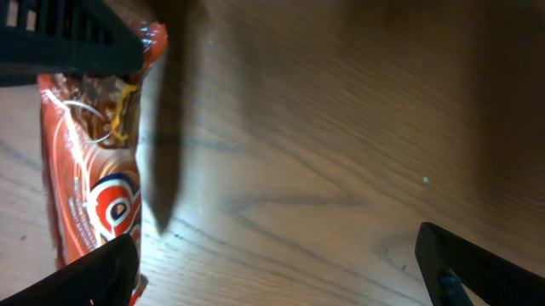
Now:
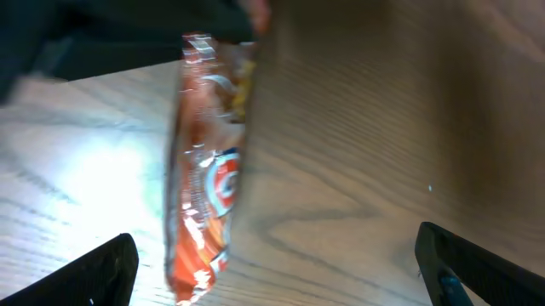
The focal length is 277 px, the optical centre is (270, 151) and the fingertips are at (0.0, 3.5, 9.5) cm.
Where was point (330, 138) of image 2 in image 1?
[314, 118]
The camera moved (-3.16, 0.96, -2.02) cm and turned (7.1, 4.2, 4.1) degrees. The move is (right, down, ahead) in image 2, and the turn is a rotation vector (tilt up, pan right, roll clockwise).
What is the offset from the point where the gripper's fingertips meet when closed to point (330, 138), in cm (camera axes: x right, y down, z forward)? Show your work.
Same point in image 1: (314, 118)
Lens distortion: small
Corrected for the turn = (314, 118) rotated by (-7.1, -4.2, -4.1) degrees = (292, 150)
Parallax in x = 292 − 330 = -38 px
Pixels from centre = 292 − 270 = 22 px
Depth = (focal length × move right − pixels from centre × move ahead) / parallax = (277 × (-3.16) − 22 × (-2.02)) / (-38) = (-875.32 − (-44.44)) / (-38) = -830.88 / (-38) = 21.9 cm
Right of the camera = (x − centre x) × depth / focal length = (330 − 270) × 21.9 / 277 = 4.7 cm
Down from the camera = (y − centre y) × depth / focal length = (138 − 151) × 21.9 / 277 = -1.0 cm
Offset = (right, down, depth) − fingertips = (4.7, -1.0, 21.9) − (0.0, 3.5, 9.5) = (4.7, -4.5, 12.4) cm
Between the fingers? no
